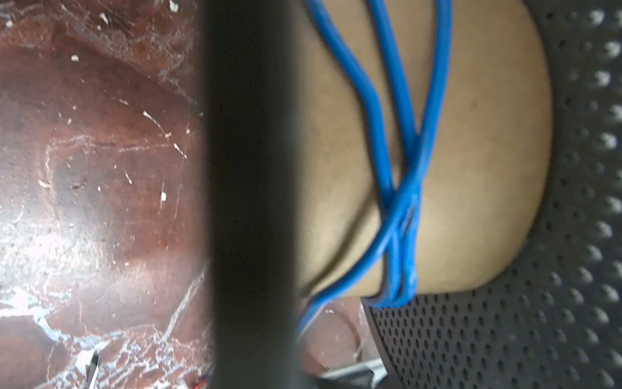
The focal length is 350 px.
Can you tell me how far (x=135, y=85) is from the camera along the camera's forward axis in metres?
0.19

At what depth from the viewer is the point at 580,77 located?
0.241ft

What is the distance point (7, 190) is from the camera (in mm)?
160

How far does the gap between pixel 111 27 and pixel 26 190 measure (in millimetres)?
94

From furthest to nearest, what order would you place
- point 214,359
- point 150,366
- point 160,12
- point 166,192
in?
point 150,366 → point 166,192 → point 160,12 → point 214,359

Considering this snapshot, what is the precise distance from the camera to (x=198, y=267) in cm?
27.4

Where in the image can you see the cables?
(404, 206)

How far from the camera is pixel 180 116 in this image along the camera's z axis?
0.729 ft

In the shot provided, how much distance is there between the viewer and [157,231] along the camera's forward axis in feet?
0.78

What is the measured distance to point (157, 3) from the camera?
0.19 metres

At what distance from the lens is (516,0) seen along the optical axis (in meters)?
0.08

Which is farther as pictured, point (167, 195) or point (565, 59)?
point (167, 195)

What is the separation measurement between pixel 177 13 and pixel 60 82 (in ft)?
0.26

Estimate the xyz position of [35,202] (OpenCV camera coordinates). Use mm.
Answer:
(-151, 5, 172)

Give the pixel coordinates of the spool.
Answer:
(472,129)

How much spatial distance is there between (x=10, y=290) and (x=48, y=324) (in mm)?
33

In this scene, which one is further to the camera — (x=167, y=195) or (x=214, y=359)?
(x=167, y=195)

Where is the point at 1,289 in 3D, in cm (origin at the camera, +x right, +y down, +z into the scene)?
(-17.0, 5.0, 17.2)

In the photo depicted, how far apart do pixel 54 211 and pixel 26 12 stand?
3.88 inches
